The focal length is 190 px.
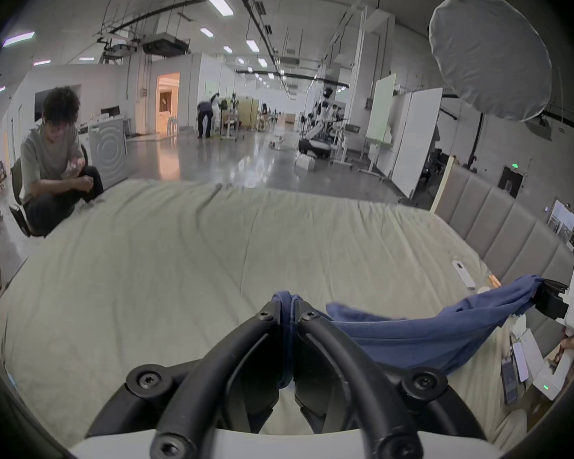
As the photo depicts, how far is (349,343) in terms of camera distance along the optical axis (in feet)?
0.216

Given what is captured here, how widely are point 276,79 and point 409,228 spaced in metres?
6.987

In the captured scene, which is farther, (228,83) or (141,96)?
(228,83)

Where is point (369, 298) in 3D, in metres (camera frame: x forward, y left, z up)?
(0.450, -0.216, -0.182)

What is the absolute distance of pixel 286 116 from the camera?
577.8 cm

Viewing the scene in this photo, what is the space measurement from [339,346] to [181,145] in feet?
16.737

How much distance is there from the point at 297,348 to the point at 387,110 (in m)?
4.101

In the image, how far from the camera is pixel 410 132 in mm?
2426

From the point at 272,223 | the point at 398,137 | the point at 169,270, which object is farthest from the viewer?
the point at 398,137

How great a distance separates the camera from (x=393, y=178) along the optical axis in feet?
9.908

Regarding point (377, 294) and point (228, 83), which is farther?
point (228, 83)

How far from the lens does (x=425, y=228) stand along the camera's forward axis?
80.5 centimetres

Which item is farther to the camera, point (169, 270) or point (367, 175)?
point (367, 175)

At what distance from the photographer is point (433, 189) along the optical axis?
3.372 metres

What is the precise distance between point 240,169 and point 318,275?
8.461 ft

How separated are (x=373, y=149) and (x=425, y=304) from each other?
4420 millimetres

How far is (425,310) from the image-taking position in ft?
1.362

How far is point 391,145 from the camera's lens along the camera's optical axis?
315.5 centimetres

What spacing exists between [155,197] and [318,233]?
2.362 ft

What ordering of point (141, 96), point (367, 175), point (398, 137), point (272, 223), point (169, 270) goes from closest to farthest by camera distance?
1. point (169, 270)
2. point (272, 223)
3. point (398, 137)
4. point (367, 175)
5. point (141, 96)

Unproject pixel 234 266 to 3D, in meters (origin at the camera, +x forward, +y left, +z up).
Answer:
(0.484, 0.136, -0.098)

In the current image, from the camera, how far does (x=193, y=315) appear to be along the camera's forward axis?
0.345 m

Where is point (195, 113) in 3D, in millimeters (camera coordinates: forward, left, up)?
(5121, 3058, 3851)
